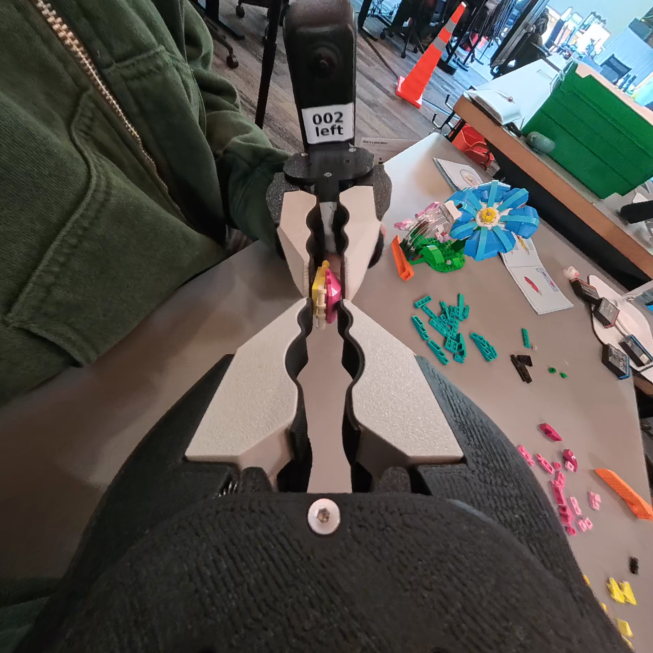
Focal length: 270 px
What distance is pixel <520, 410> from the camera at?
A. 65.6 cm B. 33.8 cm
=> B.
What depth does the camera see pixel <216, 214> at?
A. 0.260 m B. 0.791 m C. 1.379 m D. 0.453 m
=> A.
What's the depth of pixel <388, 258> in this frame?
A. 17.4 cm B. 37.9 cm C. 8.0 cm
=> B.
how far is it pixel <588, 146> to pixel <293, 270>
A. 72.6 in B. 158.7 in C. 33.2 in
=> C.
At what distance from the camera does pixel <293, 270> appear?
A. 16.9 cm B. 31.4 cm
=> A.
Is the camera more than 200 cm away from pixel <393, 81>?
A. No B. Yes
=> B.
